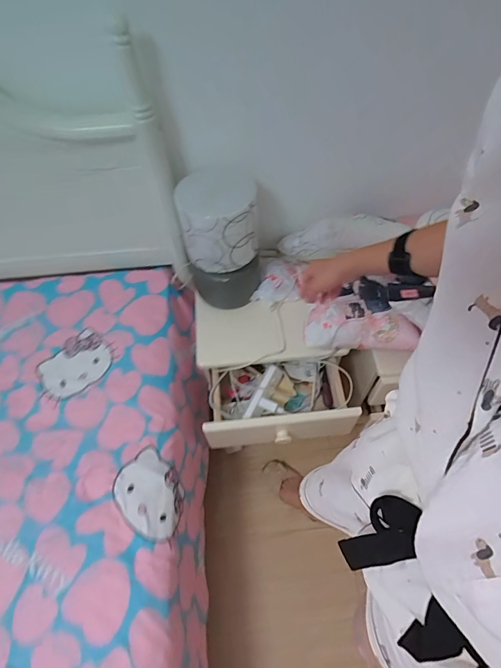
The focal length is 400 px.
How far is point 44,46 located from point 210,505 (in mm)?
1243

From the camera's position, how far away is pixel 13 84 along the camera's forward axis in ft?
2.447

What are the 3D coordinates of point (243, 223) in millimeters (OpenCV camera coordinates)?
(-16, -271, 966)

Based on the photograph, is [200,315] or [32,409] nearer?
[32,409]

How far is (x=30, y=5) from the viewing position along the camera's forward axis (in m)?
0.471

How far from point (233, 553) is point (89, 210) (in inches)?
45.57

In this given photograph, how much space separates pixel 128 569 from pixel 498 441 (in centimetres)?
80.8

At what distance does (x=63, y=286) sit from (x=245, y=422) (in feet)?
2.232

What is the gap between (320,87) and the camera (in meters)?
1.301

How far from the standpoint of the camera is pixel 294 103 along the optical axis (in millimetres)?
1267

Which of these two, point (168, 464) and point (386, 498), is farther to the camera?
point (168, 464)

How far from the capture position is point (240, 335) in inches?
45.73

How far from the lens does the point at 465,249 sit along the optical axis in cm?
26.6

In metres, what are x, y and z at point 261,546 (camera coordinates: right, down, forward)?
(0.037, 0.683, 1.273)

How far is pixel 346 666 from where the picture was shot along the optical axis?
1.099m

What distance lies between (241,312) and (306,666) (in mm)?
1023

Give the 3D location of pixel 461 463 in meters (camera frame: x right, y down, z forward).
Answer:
(0.132, 0.081, 0.248)

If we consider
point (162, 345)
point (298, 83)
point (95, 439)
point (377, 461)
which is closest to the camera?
point (377, 461)

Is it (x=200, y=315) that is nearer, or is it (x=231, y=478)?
(x=200, y=315)

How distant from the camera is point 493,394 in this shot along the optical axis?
21.7cm

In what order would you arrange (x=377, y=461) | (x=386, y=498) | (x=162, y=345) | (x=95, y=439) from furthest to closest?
(x=162, y=345)
(x=95, y=439)
(x=377, y=461)
(x=386, y=498)

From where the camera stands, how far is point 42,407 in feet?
3.224

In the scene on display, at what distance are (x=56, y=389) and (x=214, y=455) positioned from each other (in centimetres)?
62.0
